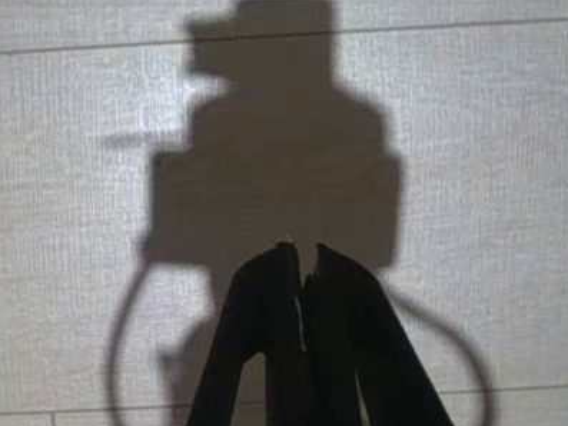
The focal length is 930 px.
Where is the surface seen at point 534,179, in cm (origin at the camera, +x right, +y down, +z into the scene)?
(13.1, -1.6, 50.6)

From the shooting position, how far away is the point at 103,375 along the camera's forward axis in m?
0.504

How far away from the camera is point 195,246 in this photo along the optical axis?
501 mm

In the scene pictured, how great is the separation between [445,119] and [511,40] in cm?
5.1

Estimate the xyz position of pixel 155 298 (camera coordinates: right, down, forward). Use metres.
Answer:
(-0.070, 0.047, 0.502)

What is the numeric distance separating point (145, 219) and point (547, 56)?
0.737ft

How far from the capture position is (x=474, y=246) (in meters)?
0.509

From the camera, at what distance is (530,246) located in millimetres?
510

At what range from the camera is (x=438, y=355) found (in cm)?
51.3

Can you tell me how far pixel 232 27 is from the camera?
49.2 centimetres

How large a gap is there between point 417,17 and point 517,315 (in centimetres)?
16.6

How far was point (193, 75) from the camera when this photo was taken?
49.3cm

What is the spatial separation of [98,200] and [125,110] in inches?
1.95

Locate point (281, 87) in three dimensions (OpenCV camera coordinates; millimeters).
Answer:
(-2, -64, 496)

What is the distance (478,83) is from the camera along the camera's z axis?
501 millimetres

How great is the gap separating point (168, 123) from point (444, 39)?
0.148 metres

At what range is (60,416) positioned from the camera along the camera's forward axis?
0.505 meters
